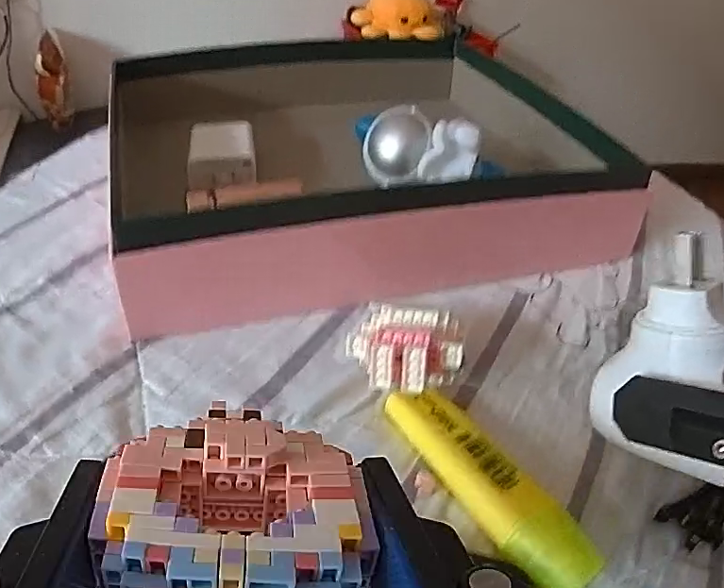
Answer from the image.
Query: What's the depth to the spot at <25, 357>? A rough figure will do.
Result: 0.22 m
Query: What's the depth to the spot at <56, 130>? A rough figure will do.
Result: 1.10 m
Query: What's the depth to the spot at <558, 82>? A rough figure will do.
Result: 1.68 m
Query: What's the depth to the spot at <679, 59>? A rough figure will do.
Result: 1.80 m
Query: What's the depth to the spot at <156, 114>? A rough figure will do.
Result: 0.39 m
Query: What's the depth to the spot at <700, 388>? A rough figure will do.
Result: 0.14 m
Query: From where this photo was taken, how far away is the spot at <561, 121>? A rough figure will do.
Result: 0.35 m
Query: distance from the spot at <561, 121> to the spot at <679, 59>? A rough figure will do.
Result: 1.95 m
